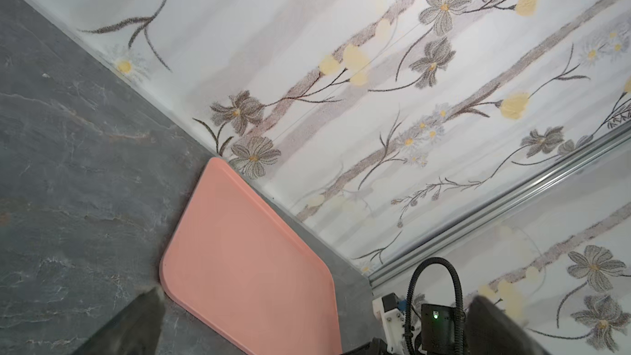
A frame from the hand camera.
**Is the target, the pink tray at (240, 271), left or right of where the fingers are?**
left

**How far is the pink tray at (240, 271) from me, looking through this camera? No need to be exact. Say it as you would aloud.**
forty-six centimetres

